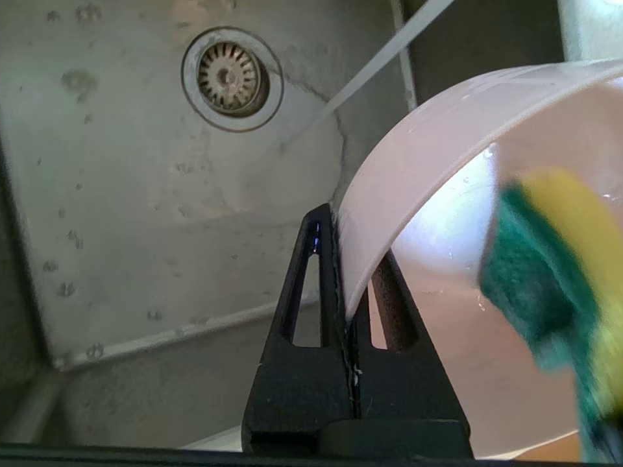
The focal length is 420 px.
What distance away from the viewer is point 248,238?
0.491 m

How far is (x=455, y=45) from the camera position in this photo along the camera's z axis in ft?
1.662

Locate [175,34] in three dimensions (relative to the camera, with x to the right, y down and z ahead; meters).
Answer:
(-0.149, -0.217, 0.456)

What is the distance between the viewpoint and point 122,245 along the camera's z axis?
43.2 cm

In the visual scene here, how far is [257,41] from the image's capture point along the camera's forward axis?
498mm

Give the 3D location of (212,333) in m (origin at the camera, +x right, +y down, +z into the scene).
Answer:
(-0.111, 0.112, 0.465)

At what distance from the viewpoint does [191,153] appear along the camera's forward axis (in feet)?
1.524

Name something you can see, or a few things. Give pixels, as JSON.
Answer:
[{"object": "sponge", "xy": [577, 311]}]

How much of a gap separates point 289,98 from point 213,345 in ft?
0.991

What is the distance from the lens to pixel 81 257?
41.4 cm

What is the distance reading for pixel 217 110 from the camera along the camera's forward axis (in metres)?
0.478

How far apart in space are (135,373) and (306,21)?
447 millimetres

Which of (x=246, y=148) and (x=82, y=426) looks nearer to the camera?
(x=82, y=426)

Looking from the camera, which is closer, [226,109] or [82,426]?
[82,426]

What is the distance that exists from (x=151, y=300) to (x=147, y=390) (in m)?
0.104

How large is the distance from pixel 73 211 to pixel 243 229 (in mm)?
178

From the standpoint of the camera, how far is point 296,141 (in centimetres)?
51.9
